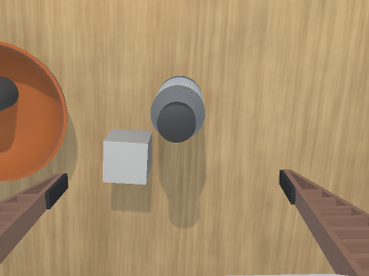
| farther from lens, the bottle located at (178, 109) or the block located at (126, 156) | the block |
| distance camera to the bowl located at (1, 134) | 39 cm |
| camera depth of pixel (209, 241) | 43 cm |
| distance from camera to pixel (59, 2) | 35 cm |
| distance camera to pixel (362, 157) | 40 cm |
